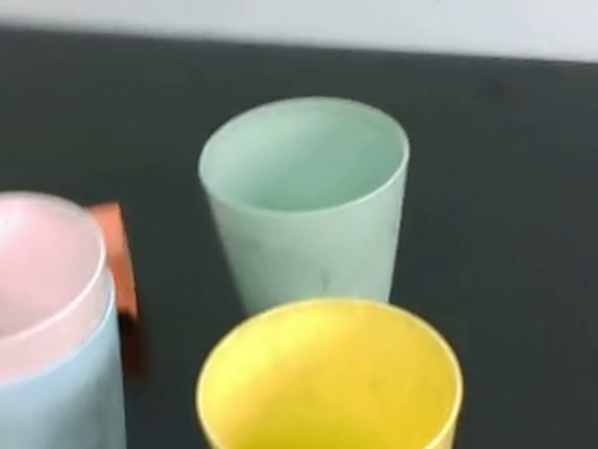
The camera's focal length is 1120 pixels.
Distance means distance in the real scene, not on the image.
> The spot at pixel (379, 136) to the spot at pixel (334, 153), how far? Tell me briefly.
Just about 2.4 centimetres.
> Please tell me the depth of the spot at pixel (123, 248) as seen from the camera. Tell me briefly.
It's 48.0 centimetres away.
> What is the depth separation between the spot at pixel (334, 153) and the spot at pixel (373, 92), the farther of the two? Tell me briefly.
By about 15.1 centimetres.
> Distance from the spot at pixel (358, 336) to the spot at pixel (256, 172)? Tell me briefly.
About 10.9 centimetres.
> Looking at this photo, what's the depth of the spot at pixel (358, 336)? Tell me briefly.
The depth is 36.7 centimetres.
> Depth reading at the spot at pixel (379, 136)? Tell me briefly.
It's 43.9 centimetres away.
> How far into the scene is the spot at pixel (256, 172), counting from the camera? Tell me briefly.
45.3 centimetres from the camera.
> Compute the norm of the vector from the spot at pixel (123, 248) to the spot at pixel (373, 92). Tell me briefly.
About 18.8 centimetres apart.
